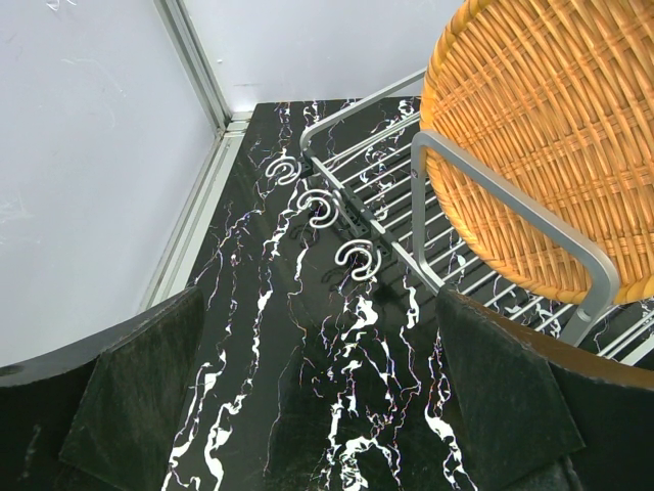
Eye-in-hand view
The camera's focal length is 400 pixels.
Operator: Check: the dish rack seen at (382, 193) lies to the left of the end effector?
Robot: no
Operator: From the tips of the fingers, how far is it to the orange woven plate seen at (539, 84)? Round it.
Robot: roughly 16 cm
Operator: Forward gap along the gripper's pointing direction between gripper tips and the dish rack? Round it.
Robot: roughly 34 cm
